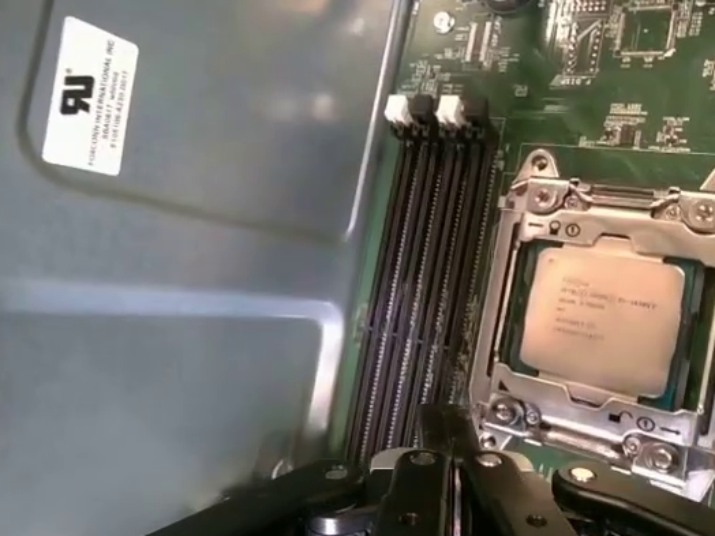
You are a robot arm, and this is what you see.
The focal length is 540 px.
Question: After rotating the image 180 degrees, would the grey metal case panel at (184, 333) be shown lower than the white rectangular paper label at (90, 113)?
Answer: no

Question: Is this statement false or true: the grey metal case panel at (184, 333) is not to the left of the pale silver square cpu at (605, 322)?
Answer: false

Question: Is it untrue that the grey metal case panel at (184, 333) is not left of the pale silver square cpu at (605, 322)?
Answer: yes

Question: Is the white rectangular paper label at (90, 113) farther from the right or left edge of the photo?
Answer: right

